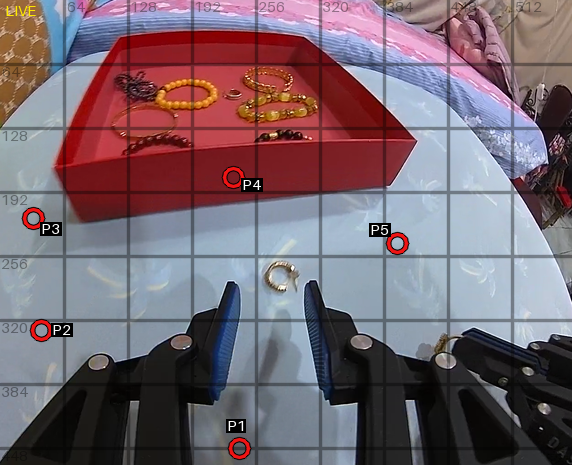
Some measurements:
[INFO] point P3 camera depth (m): 0.139
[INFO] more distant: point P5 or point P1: point P5
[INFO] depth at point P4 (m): 0.163
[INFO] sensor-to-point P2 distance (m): 0.106
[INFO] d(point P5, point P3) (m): 0.266
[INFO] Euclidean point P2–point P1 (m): 0.123
